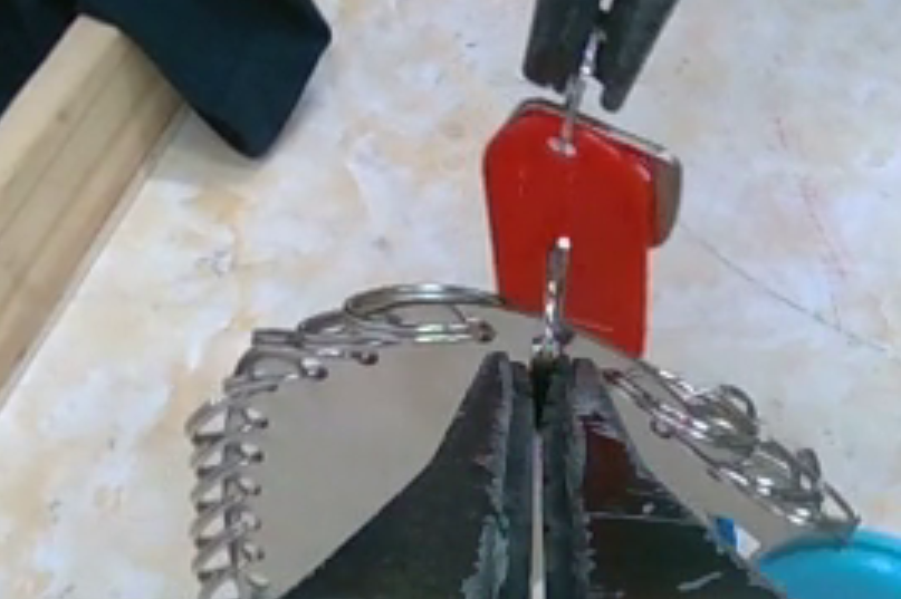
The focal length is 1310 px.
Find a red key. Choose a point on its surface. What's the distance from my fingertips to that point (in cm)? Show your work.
Where the fingertips would meet: pixel (544, 395), depth ≈ 14.9 cm
Red key: pixel (571, 225), depth ≈ 15.9 cm
Forward = object depth - fingertip depth = 15.9 - 14.9 = 1.0 cm
Right of the fingertips ≈ 0.3 cm
Down from the fingertips ≈ -1.9 cm
Total distance = sqrt(forward^2 + right^2 + down^2) = sqrt(1.0^2 + 0.3^2 + (-1.9)^2) = 2.2 cm
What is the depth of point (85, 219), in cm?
39.9
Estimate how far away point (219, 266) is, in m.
0.401
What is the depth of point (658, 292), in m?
0.381
